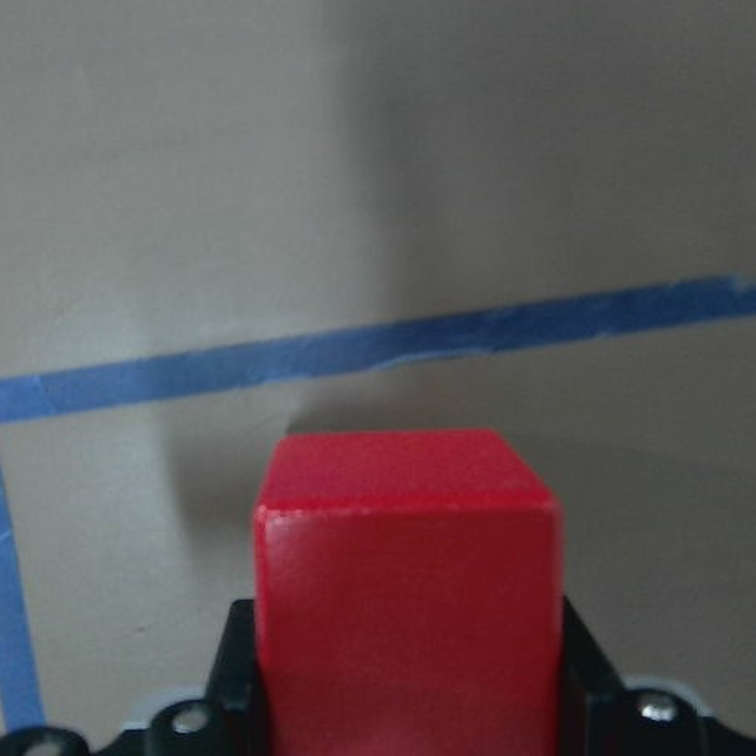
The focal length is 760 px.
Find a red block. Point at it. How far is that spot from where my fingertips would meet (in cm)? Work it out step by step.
Where the fingertips would meet: at (396, 637), depth ≈ 16.0 cm
Red block: at (410, 587), depth ≈ 12.2 cm
Ahead = object depth - fingertip depth = 12.2 - 16.0 = -3.8 cm
Right of the fingertips ≈ -0.1 cm
Down from the fingertips ≈ -2.2 cm
Total distance = √(ahead² + right² + down²) = √((-3.8)² + (-0.1)² + (-2.2)²) = 4.4 cm
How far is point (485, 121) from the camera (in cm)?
16.6
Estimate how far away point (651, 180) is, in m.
0.168
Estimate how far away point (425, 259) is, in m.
0.170
